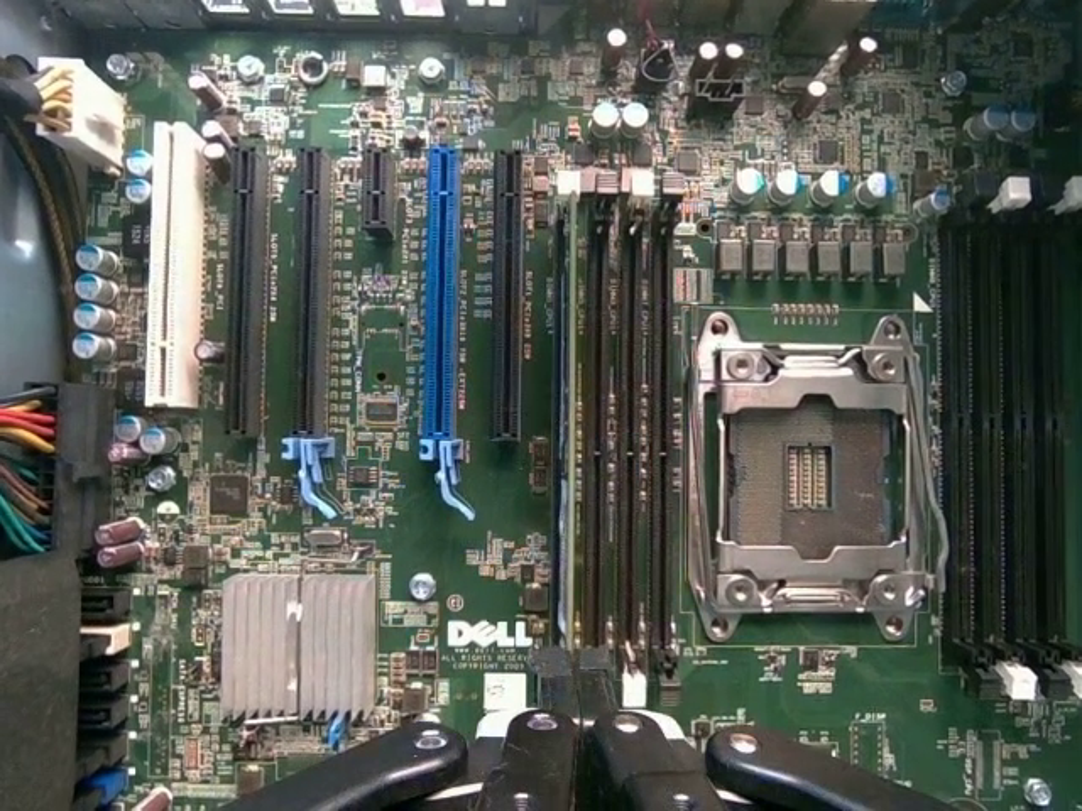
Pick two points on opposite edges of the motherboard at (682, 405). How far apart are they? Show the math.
Actual span ≈ 30.2 cm
Edges: (117, 407), (1064, 405)
Span in pixels = √((1064 − 117)² + (407 − 405)²) = 947 px
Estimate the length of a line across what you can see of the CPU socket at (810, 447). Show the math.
Actual span ≈ 8.4 cm
Edges: (810, 345), (810, 612)
Span in pixels = 612 − 345 = 267 px
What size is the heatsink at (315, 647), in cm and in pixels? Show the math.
Actual span ≈ 4.5 cm
Edges: (222, 647), (376, 647)
Span in pixels = 376 − 222 = 154 px
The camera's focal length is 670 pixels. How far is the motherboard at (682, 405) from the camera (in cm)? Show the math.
Depth = focal length × actual span ÷ span in pixels = 670 × 30.2 ÷ 947 = 21.4 cm
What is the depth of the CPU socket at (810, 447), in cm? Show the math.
Depth = focal length × actual span ÷ span in pixels = 670 × 8.4 ÷ 267 = 21.1 cm
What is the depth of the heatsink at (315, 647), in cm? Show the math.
Depth = focal length × actual span ÷ span in pixels = 670 × 4.5 ÷ 154 = 19.6 cm
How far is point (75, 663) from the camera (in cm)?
18.2
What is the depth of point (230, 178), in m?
0.204
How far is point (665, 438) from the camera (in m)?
0.210
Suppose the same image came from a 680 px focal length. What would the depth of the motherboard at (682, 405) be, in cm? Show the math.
Depth = focal length × actual span ÷ span in pixels = 680 × 30.2 ÷ 947 = 21.7 cm
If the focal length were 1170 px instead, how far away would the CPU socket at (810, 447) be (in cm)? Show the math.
Depth = focal length × actual span ÷ span in pixels = 1170 × 8.4 ÷ 267 = 36.8 cm
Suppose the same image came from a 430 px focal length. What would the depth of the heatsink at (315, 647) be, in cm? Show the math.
Depth = focal length × actual span ÷ span in pixels = 430 × 4.5 ÷ 154 = 12.6 cm
